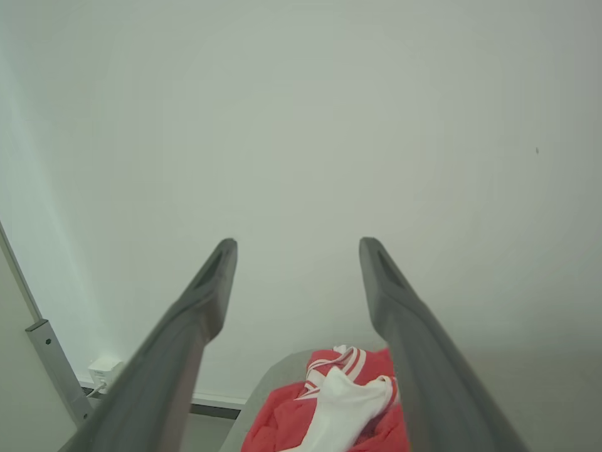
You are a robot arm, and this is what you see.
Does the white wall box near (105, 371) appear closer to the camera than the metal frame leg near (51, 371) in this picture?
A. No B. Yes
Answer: A. No
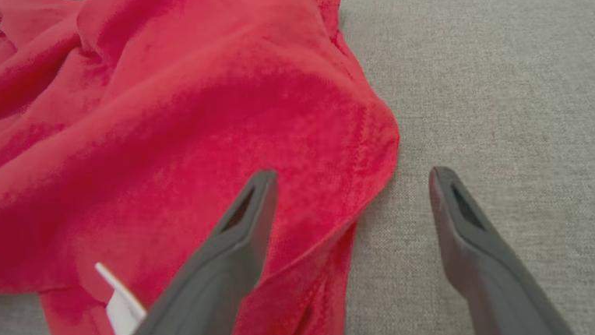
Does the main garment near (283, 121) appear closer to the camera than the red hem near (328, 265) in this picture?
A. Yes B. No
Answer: B. No
